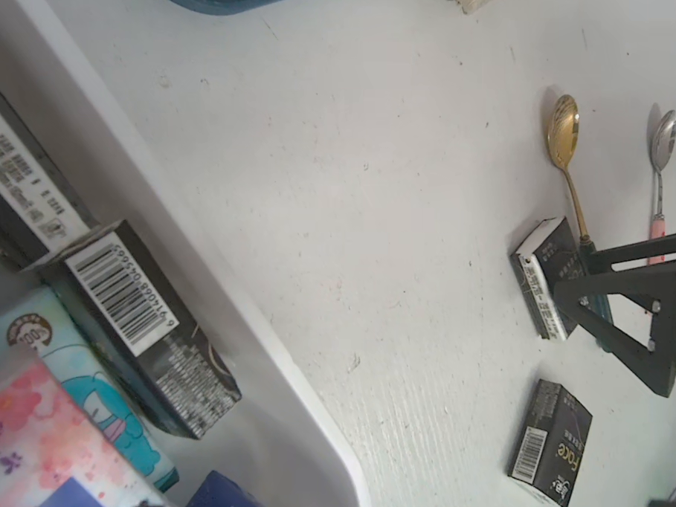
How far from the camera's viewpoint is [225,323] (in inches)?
5.84

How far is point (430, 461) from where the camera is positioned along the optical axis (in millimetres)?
273

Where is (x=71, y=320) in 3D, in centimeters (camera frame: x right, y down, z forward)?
(-7.6, 1.8, 14.9)

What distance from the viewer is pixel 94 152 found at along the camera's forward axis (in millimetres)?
132

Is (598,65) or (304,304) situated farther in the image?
(598,65)

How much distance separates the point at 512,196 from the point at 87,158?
25.3 centimetres

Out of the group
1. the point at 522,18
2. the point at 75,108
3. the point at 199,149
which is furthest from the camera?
the point at 522,18

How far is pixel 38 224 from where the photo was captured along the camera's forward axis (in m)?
0.13

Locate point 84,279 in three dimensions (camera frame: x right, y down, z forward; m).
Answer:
(-0.064, 0.006, 0.133)

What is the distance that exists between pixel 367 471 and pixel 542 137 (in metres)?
0.23

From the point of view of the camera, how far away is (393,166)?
0.26 meters

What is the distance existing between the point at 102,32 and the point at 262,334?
0.12 metres

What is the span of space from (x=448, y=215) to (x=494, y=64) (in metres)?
0.10

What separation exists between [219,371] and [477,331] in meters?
0.18

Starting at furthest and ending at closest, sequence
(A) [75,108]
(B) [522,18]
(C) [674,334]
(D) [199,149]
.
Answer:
1. (B) [522,18]
2. (C) [674,334]
3. (D) [199,149]
4. (A) [75,108]

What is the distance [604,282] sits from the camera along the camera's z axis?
288 mm

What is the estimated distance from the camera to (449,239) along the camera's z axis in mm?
282

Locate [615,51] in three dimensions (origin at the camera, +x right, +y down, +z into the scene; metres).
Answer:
(0.229, -0.156, 0.391)

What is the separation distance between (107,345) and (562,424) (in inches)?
10.74

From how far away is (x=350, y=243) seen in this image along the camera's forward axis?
24.3 centimetres

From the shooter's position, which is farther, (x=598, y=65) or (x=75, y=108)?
(x=598, y=65)

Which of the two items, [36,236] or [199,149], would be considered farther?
[199,149]

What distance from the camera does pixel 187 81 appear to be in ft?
0.65
